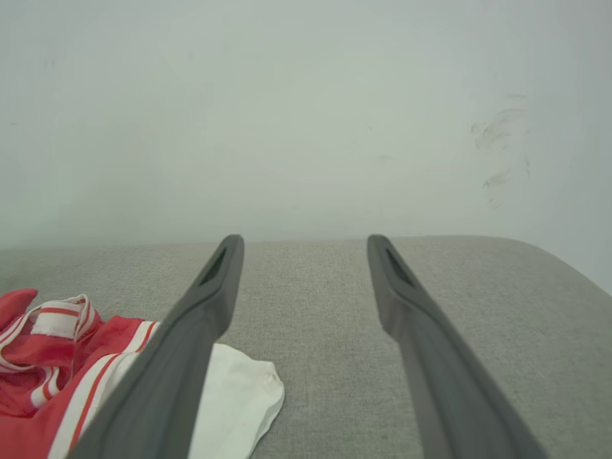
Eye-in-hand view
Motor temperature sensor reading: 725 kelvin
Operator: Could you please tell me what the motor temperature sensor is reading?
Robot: The motor temperature sensor is reading 725 kelvin.
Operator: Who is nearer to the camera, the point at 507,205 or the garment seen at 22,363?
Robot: The garment seen at 22,363
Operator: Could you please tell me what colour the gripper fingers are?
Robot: The gripper fingers are grey.
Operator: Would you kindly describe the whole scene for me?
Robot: Two gripper fingers reach into view over a flat grey surface, with a pale wall behind it that has a few faint marks on the right. A crumpled red and white piece of fabric with stripes lies at the lower left. The rest of the surface looks empty.
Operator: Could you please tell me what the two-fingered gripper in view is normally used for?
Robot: It is normally used for grasping and holding objects.
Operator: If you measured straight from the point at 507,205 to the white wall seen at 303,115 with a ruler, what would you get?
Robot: 41.7 centimeters
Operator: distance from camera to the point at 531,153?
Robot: 54.0 centimeters
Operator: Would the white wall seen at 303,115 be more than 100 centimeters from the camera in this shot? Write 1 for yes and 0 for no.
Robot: 0
